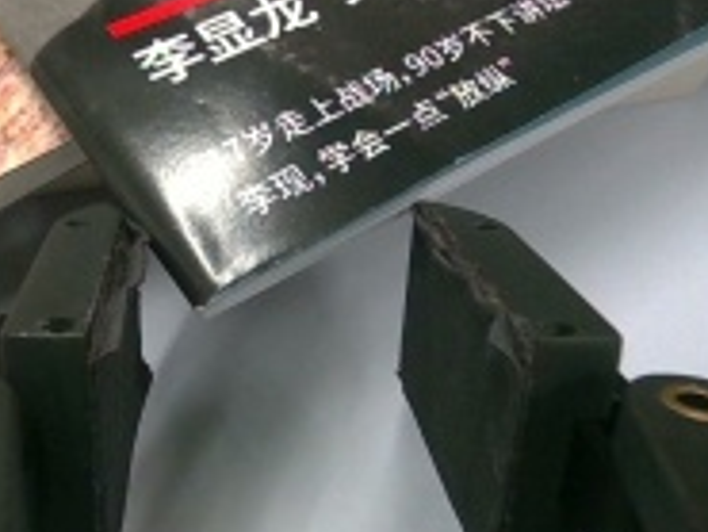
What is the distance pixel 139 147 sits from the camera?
9.2 cm

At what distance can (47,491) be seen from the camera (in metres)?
0.075

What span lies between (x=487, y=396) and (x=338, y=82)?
0.041m

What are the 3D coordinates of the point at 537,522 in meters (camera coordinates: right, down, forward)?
(0.017, 0.025, 0.083)

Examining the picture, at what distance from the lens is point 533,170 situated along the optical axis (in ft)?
0.505

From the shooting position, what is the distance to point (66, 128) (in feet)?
0.302

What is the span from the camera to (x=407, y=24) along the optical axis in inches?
4.20

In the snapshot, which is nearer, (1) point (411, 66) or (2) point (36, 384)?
(2) point (36, 384)

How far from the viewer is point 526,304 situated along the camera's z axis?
3.30 inches

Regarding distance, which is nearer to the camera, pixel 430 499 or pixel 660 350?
pixel 430 499

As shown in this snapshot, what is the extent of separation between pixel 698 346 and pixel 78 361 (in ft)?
0.345

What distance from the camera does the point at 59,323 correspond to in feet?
0.244

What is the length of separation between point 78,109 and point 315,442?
58mm

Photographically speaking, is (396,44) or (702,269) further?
(702,269)

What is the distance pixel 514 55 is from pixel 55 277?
62 millimetres

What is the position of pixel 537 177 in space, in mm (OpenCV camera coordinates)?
(31, -15, 153)

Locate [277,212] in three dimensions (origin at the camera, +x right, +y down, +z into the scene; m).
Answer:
(-0.009, -0.006, 0.093)

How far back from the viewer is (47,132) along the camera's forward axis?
0.094 m

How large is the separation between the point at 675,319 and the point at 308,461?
66 mm

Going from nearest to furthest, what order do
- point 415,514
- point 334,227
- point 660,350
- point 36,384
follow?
point 36,384, point 334,227, point 415,514, point 660,350

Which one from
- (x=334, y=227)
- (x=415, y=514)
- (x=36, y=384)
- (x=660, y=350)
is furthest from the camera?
(x=660, y=350)

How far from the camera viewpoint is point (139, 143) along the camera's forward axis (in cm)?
9.2
